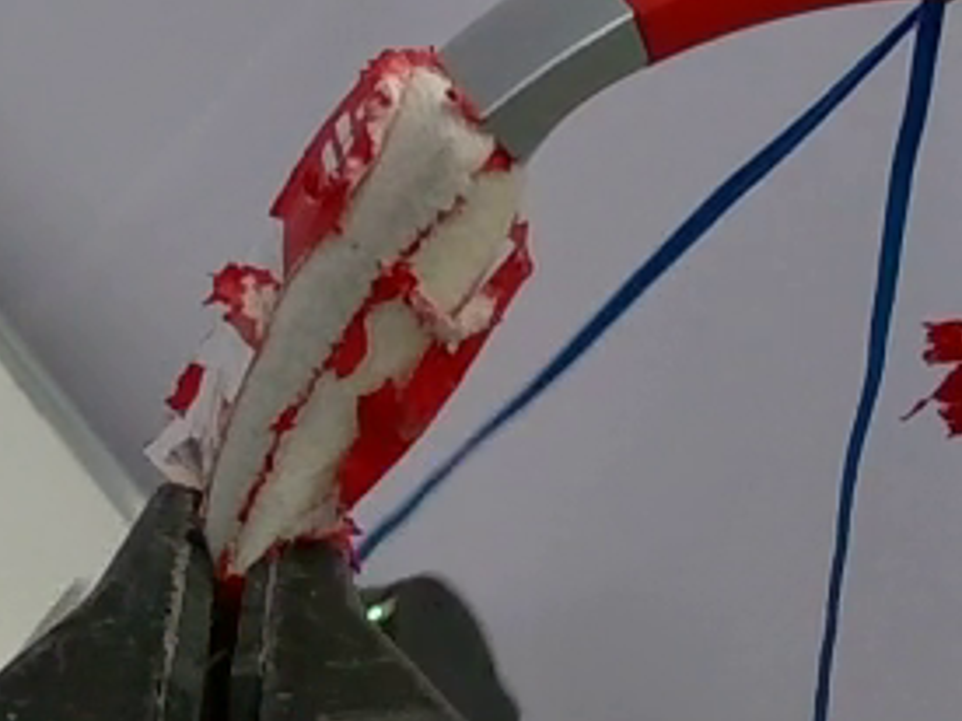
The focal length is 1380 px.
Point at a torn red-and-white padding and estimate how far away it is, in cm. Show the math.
Location: (344, 344)
Edge pixels: (203, 521), (482, 123)
Size in pixels = √((482 − 203)² + (521 − 123)²) = 486 px
Physical size ≈ 4.3 cm
Depth = focal length × physical size ÷ size in pixels = 1380 × 4.3 ÷ 486 = 12.2 cm
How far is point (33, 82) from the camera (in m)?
0.868
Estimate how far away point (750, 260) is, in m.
0.706
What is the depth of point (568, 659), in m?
0.812
